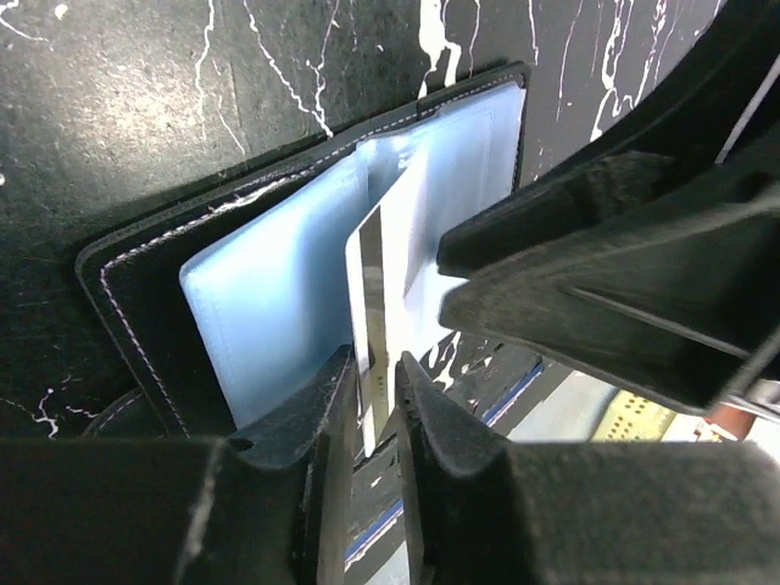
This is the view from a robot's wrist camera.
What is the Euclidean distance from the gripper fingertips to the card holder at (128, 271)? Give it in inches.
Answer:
About 3 inches
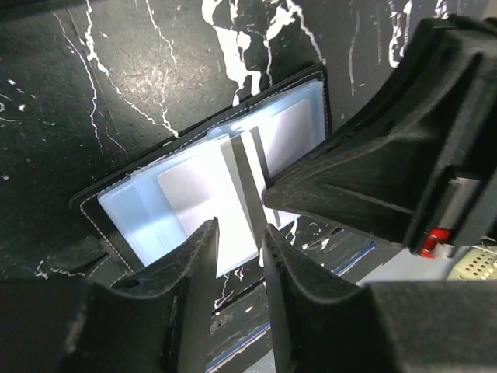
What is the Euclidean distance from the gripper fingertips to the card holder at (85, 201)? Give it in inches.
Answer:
About 3 inches
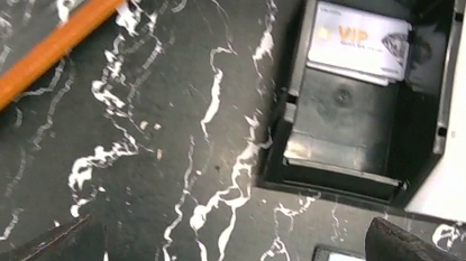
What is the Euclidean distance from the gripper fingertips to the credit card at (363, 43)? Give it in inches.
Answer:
About 12 inches
